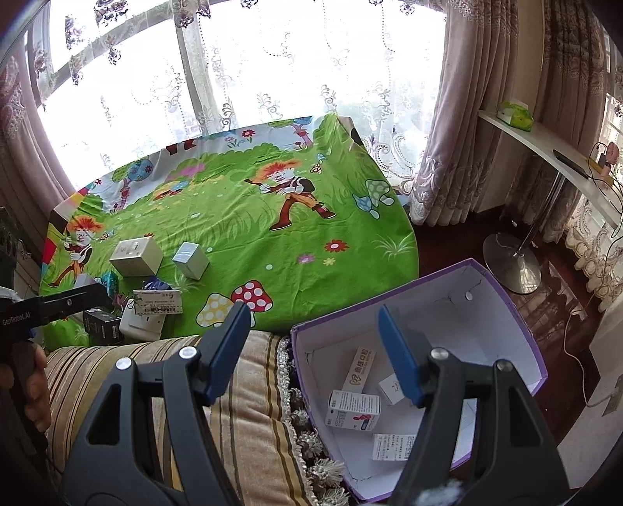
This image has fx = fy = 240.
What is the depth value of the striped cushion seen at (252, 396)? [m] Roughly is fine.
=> 0.17 meters
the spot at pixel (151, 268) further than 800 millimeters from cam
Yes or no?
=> No
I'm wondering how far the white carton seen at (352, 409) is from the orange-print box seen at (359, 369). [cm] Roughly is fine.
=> 8 centimeters
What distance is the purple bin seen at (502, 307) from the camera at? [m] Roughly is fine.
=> 0.27 meters
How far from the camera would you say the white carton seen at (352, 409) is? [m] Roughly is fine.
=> 0.25 meters
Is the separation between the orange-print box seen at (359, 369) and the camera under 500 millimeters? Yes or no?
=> Yes
